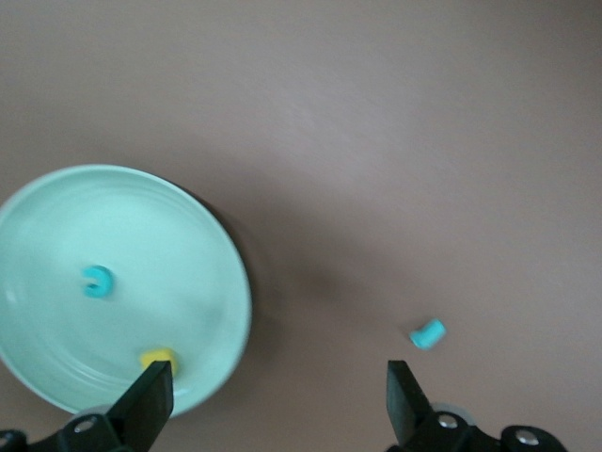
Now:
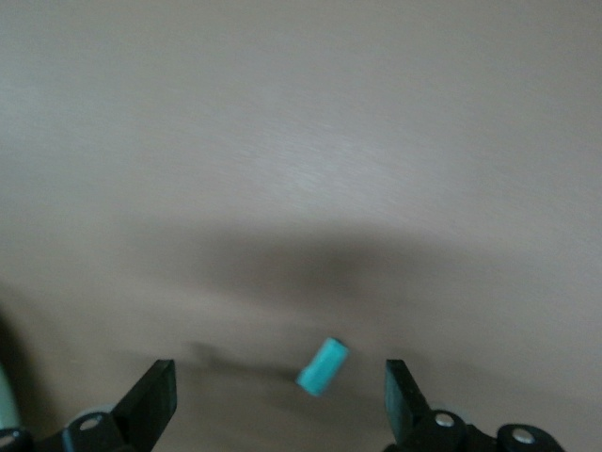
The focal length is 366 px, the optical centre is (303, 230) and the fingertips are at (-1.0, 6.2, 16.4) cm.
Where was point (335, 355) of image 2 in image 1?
[438, 329]
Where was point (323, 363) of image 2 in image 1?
[431, 332]
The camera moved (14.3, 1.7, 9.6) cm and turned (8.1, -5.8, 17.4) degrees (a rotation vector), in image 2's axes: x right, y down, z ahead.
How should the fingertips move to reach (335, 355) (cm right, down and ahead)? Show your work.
Match in image 1: (438, 329)
Lens distortion: small
Without the rotation = (438, 329) rotated by (-8.1, 5.8, -17.4) degrees = (523, 337)
Parallax in x = 523 - 335 = 188 px
Pixels from centre = 523 - 303 = 220 px
Depth = (focal length * move right - pixels from centre * move ahead) / parallax = (366 * 14.3 - 220 * 9.6) / 188 = (5233.8 - 2112) / 188 = 3121.8 / 188 = 16.6 cm
Right of the camera = (x - centre x) * depth / focal length = (335 - 303) * 16.6 / 366 = 1.5 cm
Down from the camera = (y - centre y) * depth / focal length = (355 - 230) * 16.6 / 366 = 5.7 cm
Offset = (right, down, depth) - fingertips = (1.5, 5.7, 16.6) - (-1.0, 6.2, 16.4) = (2.5, -0.5, 0.2) cm
Would closing now pinch that exact spot? maybe
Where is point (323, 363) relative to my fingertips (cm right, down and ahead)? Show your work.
Match in image 1: (431, 332)
Lens distortion: small
Without the rotation = (431, 332) rotated by (-8.1, 5.8, -17.4) degrees = (516, 342)
Parallax in x = 516 - 323 = 193 px
Pixels from centre = 516 - 303 = 213 px
Depth = (focal length * move right - pixels from centre * move ahead) / parallax = (366 * 14.3 - 213 * 9.6) / 193 = (5233.8 - 2044.8) / 193 = 3189 / 193 = 16.5 cm
Right of the camera = (x - centre x) * depth / focal length = (323 - 303) * 16.5 / 366 = 0.9 cm
Down from the camera = (y - centre y) * depth / focal length = (363 - 230) * 16.5 / 366 = 6.0 cm
Offset = (right, down, depth) - fingertips = (0.9, 6.0, 16.5) - (-1.0, 6.2, 16.4) = (1.9, -0.2, 0.1) cm
Would closing now pinch that exact spot? yes
